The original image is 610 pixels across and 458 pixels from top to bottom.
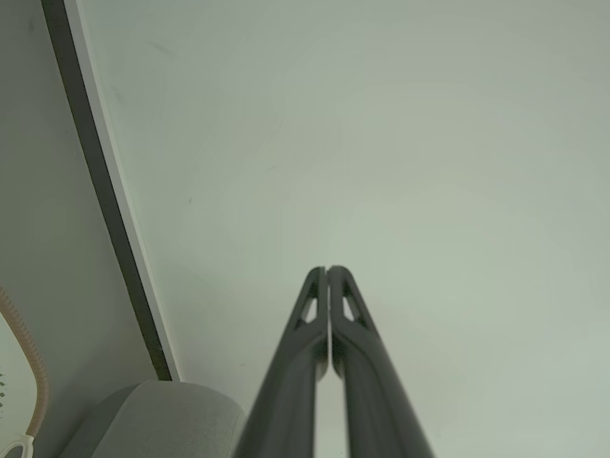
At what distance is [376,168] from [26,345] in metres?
0.59

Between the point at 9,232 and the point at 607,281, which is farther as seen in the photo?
the point at 607,281

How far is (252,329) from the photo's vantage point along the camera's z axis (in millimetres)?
858

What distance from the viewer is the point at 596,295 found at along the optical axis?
0.71 m

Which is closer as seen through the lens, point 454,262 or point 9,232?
point 9,232

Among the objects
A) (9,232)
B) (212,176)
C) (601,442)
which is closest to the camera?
(9,232)

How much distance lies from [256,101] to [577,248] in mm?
712

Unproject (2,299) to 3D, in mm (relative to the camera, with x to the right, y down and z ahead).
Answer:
(-325, 75, 362)

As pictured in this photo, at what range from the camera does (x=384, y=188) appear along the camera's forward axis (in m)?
0.67

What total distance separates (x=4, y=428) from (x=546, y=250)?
0.95 metres

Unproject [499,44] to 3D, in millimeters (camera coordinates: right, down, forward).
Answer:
(316, -301, 543)

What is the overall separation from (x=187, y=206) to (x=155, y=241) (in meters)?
0.12

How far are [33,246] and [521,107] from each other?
0.86m

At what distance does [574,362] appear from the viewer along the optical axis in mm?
805

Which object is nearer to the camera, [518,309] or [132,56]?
[132,56]

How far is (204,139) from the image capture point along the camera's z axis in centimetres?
65.9

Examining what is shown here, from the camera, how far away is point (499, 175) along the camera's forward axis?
2.072ft

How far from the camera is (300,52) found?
0.58m

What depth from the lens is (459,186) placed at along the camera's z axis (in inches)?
25.59

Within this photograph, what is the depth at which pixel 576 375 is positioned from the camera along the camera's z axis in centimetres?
82.5

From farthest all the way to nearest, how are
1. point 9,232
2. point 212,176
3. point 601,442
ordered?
1. point 601,442
2. point 212,176
3. point 9,232

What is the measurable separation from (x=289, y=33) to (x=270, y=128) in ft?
0.51

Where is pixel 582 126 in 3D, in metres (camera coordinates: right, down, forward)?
(0.493, -0.183, 0.575)
